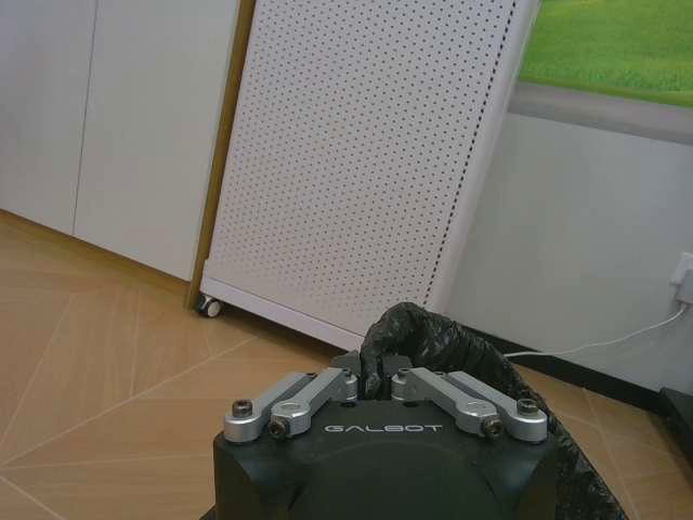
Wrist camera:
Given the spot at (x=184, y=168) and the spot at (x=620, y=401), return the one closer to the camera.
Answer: Checking the spot at (x=184, y=168) against the spot at (x=620, y=401), the one with less depth is the spot at (x=184, y=168).
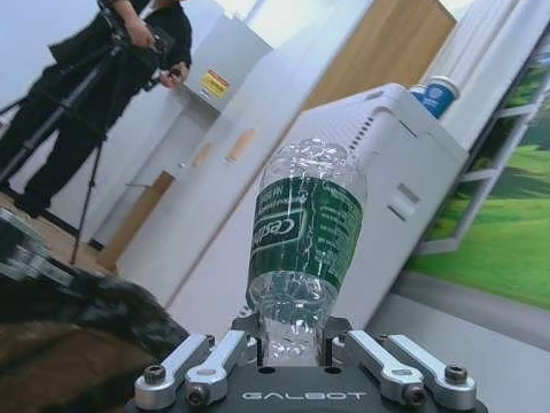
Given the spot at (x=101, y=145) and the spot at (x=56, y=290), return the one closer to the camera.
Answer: Checking the spot at (x=101, y=145) against the spot at (x=56, y=290), the one with less depth is the spot at (x=56, y=290).
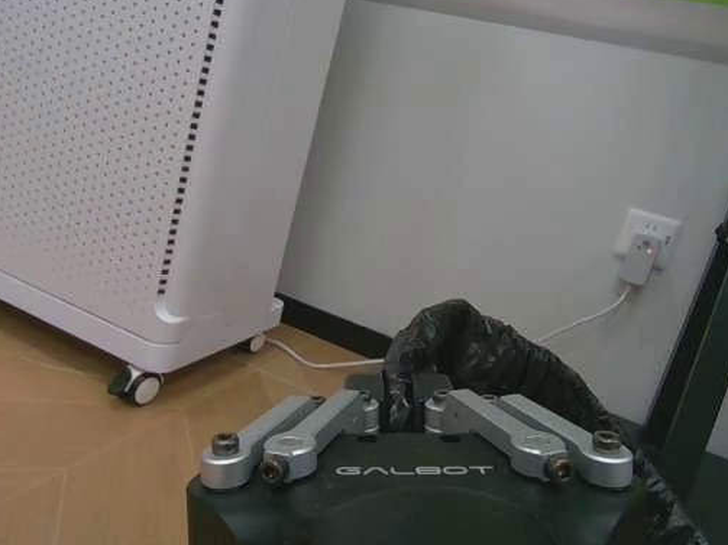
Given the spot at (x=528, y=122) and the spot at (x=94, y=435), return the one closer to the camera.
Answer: Checking the spot at (x=528, y=122) against the spot at (x=94, y=435), the one with less depth is the spot at (x=94, y=435).
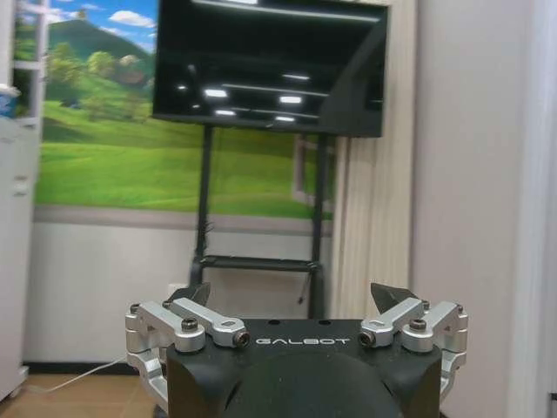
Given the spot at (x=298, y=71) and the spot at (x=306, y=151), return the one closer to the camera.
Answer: Checking the spot at (x=298, y=71) against the spot at (x=306, y=151), the one with less depth is the spot at (x=298, y=71).
